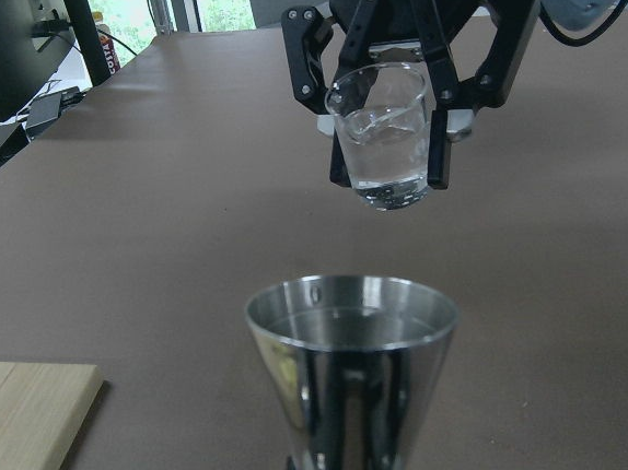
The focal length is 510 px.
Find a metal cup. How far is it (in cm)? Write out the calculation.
Location: (345, 410)
Edges: (269, 373), (438, 373)
Size in the image = 438 - 269 = 169 px
Actual size ≈ 3.6 cm
Distance = focal length * actual size / size in the image = 510 * 3.6 / 169 = 10.9 cm
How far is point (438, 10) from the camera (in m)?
0.26
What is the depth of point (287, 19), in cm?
29.6
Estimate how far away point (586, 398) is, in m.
0.33
